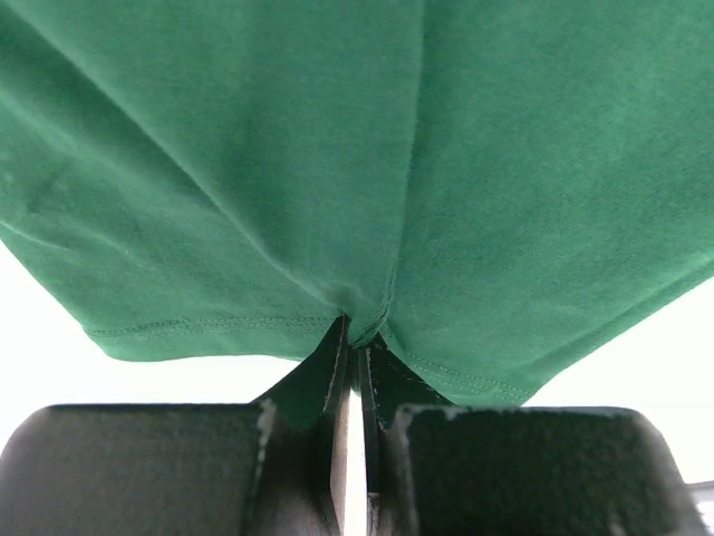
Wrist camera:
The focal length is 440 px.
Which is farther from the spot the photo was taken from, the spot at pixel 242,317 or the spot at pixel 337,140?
the spot at pixel 242,317
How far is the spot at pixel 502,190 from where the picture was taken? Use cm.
8.9 cm
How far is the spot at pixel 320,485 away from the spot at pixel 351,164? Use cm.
5.9 cm
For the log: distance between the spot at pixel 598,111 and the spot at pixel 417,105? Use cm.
3.1 cm
